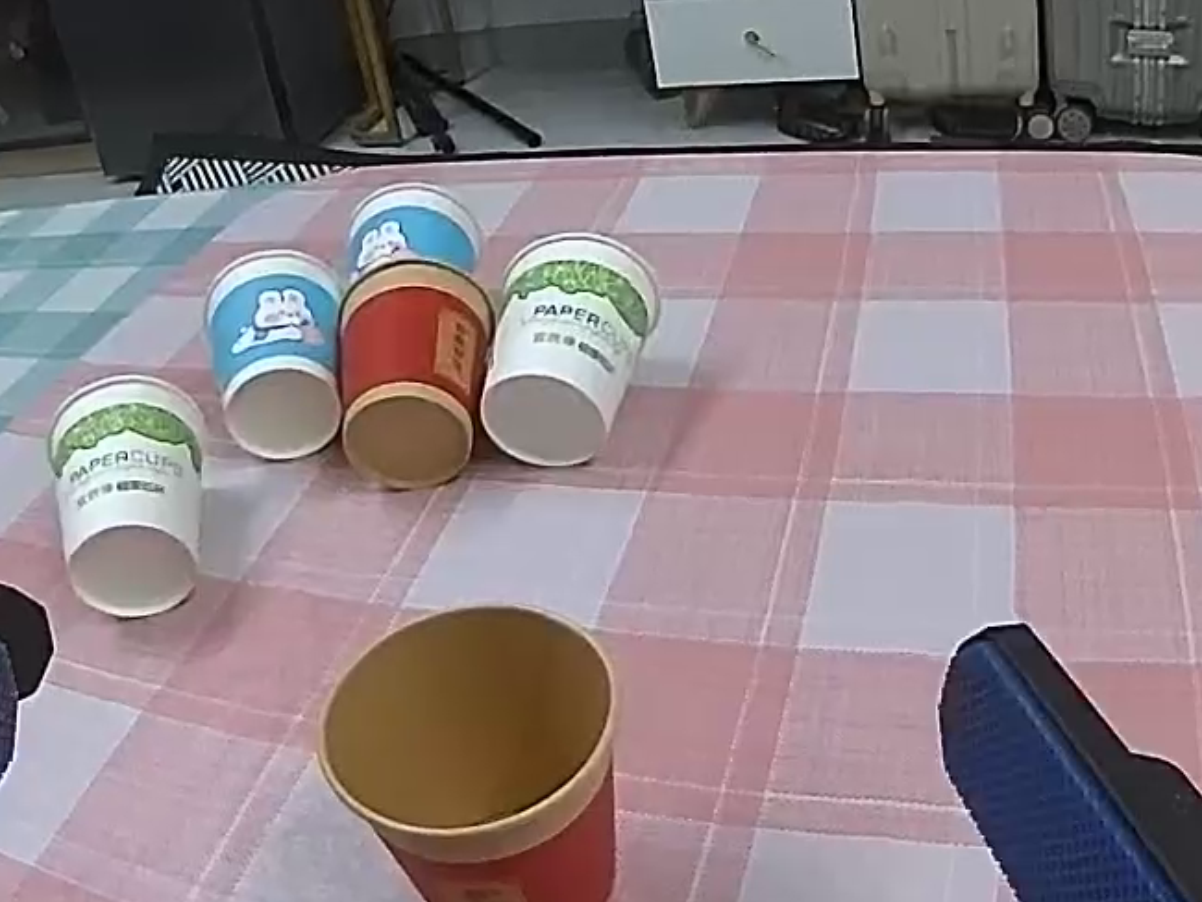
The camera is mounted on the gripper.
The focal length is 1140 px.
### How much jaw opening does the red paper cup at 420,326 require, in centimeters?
About 6.4 cm

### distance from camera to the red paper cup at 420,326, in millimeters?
About 512 mm

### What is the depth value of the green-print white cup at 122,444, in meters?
About 0.469 m

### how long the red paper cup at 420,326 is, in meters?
About 0.105 m

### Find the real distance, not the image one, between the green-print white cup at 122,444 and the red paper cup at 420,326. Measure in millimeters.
About 143 mm

